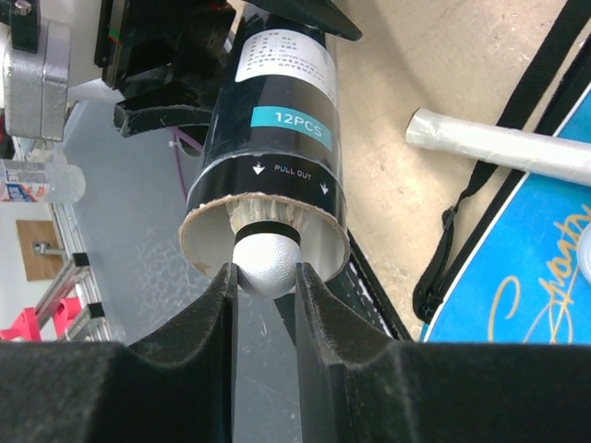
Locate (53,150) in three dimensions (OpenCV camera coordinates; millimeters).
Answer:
(-518, -151, 825)

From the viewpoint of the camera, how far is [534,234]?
0.979 ft

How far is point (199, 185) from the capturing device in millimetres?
153

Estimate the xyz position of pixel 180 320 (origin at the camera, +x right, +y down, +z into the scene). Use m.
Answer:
(-0.026, 0.022, 0.088)

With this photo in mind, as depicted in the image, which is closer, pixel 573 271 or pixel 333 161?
pixel 333 161

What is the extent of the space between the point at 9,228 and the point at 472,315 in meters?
2.918

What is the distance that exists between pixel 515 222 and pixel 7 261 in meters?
2.841

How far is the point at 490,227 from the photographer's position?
31.3 cm

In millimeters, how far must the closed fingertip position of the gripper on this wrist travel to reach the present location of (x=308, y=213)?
26

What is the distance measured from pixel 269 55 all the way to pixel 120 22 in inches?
2.93

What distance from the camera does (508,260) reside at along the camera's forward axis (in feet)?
1.012

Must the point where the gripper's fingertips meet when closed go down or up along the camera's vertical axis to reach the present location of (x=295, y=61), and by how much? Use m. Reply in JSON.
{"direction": "up", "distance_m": 0.094}

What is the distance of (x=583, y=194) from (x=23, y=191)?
30.63 inches

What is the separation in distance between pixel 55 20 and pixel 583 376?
0.212 metres

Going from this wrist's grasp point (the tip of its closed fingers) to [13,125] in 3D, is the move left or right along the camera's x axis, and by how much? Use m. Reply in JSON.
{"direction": "left", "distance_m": 0.113}

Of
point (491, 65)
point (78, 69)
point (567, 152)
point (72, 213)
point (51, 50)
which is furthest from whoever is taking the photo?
point (72, 213)

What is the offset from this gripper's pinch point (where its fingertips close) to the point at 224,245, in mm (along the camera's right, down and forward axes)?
(-19, -8, 14)

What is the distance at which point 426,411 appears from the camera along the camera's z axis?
3.1 centimetres

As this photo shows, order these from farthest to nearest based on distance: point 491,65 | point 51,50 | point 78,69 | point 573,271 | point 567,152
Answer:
1. point 491,65
2. point 573,271
3. point 567,152
4. point 78,69
5. point 51,50

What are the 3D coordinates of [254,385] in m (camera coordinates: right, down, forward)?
(-0.051, 0.200, 0.483)

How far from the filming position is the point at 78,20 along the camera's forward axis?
0.183 meters

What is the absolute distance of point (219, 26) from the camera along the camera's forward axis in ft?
0.844

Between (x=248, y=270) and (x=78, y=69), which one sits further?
(x=78, y=69)

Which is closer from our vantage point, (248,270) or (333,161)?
(248,270)

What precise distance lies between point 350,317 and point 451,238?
0.887 feet

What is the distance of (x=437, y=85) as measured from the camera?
13.81 inches

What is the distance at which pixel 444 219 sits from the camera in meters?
0.345
